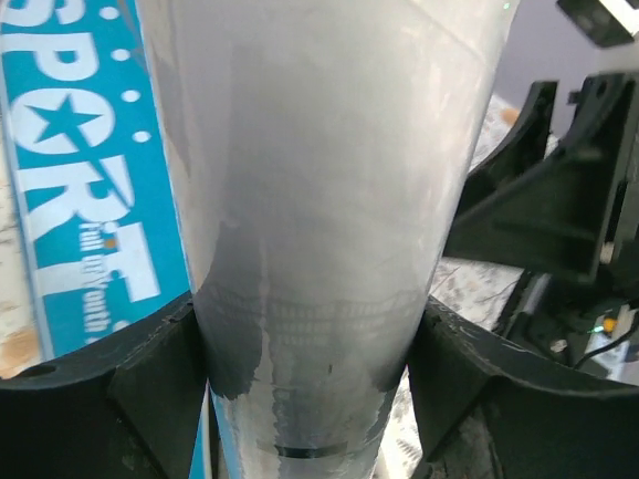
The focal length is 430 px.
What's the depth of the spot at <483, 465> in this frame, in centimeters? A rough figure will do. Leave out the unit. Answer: 8
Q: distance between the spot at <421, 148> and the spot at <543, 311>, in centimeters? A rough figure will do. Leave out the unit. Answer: 52
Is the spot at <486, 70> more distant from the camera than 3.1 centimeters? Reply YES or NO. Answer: YES.
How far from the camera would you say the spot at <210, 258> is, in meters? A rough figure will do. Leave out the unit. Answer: 0.08
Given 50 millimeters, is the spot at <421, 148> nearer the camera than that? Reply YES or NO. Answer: NO.
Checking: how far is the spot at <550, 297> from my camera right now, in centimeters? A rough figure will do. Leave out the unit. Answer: 52
